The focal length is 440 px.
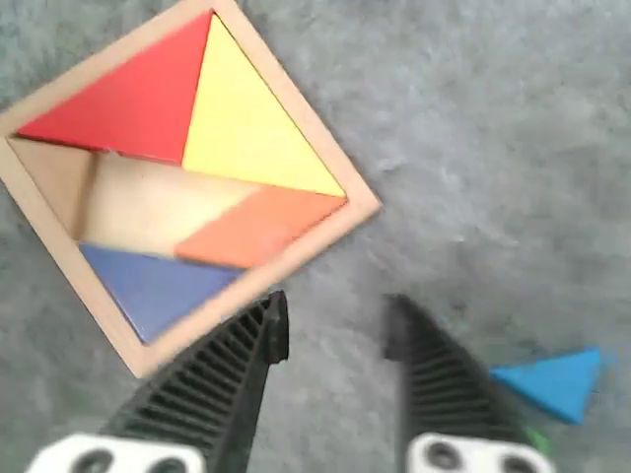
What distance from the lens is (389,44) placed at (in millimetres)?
204

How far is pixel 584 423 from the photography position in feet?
0.63

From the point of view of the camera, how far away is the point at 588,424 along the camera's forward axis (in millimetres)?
192

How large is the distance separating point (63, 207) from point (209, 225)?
0.06m

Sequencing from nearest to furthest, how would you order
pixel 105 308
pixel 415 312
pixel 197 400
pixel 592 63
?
pixel 197 400, pixel 415 312, pixel 105 308, pixel 592 63

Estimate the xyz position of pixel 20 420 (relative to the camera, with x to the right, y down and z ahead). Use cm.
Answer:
(-12.5, 7.5, 18.2)

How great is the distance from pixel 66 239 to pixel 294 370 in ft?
0.35

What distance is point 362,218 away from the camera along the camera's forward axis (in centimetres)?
18.7

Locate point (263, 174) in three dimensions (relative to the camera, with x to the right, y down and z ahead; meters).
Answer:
(-0.026, -0.026, 0.187)

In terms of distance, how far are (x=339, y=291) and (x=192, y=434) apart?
0.380ft

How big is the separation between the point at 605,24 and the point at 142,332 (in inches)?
9.94

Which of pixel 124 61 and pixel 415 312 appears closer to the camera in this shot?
pixel 415 312

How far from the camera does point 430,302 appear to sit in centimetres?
19.4

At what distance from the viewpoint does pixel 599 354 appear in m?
0.18

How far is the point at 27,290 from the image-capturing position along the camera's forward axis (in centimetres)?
18.7

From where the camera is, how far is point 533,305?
0.20 meters

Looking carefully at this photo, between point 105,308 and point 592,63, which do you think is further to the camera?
point 592,63

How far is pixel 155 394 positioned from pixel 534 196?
0.579 feet

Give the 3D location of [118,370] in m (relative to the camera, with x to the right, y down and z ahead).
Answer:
(-0.086, 0.055, 0.185)

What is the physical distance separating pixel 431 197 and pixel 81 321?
0.16 metres

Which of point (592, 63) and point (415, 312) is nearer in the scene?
point (415, 312)

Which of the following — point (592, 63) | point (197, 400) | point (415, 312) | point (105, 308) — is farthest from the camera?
point (592, 63)

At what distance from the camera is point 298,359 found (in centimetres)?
18.9
